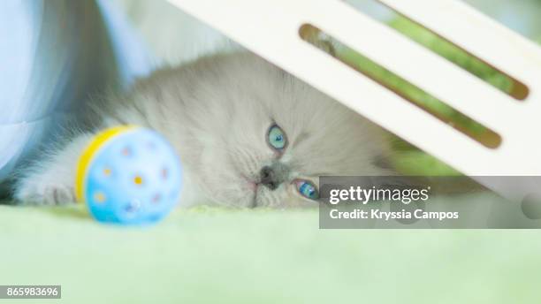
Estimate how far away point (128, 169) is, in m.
0.510
